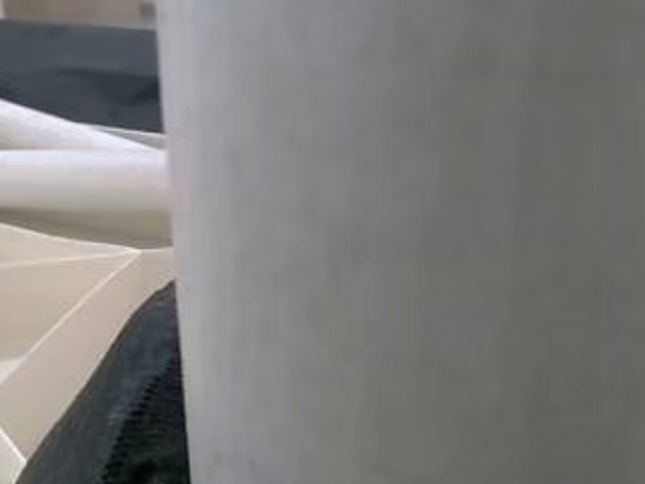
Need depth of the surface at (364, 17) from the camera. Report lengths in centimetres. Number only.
4.8

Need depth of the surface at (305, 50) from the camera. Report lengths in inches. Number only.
2.0

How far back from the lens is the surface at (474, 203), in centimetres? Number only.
5.1

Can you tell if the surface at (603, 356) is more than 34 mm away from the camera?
Yes.

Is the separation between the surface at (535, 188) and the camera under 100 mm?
Yes.

